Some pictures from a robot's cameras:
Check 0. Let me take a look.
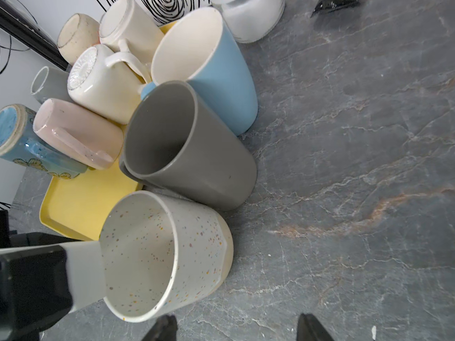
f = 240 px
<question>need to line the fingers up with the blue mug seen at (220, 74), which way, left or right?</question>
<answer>left</answer>
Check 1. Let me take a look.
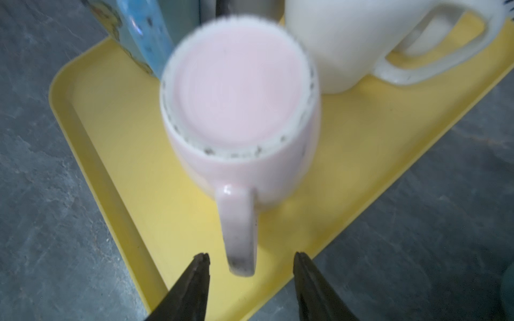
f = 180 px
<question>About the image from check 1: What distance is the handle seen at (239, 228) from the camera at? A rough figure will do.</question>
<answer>3 inches</answer>
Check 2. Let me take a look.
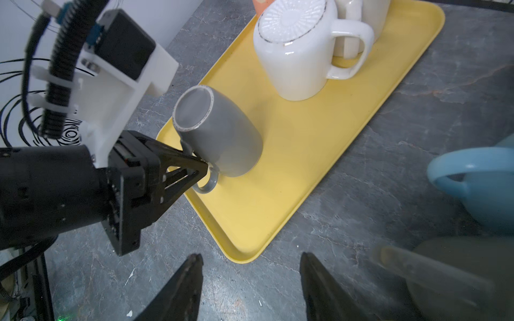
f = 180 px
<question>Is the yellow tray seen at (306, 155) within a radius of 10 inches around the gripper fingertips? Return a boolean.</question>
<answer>true</answer>
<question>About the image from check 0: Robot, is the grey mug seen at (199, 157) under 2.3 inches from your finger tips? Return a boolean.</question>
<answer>false</answer>
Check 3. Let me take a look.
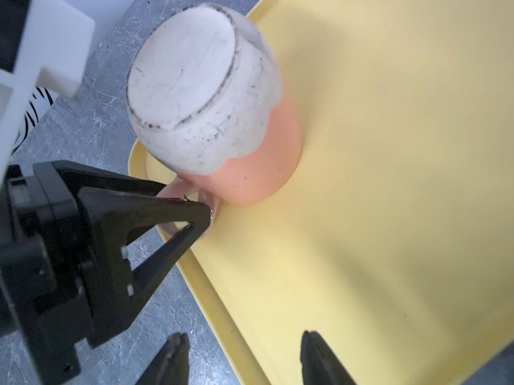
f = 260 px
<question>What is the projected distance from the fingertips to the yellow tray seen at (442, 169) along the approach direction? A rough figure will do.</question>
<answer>3 inches</answer>
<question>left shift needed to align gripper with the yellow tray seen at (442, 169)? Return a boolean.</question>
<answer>false</answer>
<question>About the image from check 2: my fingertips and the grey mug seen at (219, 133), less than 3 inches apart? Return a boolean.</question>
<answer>false</answer>
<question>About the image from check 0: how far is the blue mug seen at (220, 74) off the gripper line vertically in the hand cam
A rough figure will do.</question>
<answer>3 inches up</answer>
